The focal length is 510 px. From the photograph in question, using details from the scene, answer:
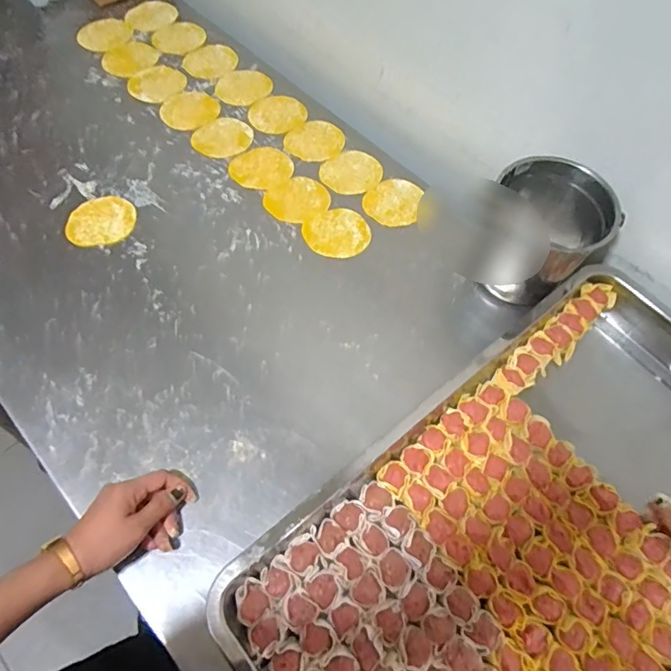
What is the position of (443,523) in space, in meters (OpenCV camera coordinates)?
(0.104, 0.180, 0.487)

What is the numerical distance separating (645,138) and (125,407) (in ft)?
2.075

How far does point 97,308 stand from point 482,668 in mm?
554

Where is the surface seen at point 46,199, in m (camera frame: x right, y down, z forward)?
(-0.385, -0.182, 0.678)

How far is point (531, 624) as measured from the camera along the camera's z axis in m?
0.452

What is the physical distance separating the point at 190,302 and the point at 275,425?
0.194 metres

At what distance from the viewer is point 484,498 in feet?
1.644

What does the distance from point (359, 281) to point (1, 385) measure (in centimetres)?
43.3

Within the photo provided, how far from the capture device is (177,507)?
51.0 centimetres

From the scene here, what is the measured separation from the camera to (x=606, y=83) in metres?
0.563

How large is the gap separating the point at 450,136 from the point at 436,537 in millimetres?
524

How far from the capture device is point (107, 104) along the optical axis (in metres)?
0.766

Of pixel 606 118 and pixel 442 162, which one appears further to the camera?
pixel 442 162

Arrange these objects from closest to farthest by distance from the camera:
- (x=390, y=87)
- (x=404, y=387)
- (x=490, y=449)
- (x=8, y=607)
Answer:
(x=8, y=607) < (x=490, y=449) < (x=404, y=387) < (x=390, y=87)

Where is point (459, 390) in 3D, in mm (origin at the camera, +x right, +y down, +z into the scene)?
(135, 59, 550)

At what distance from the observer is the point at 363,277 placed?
653mm

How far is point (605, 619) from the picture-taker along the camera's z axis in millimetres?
455

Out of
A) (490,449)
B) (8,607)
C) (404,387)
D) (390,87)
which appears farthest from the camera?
(390,87)

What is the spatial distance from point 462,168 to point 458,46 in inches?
6.24

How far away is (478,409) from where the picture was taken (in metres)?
0.543

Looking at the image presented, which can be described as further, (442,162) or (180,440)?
(442,162)

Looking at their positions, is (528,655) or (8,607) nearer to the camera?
(8,607)

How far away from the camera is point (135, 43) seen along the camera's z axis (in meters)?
0.832
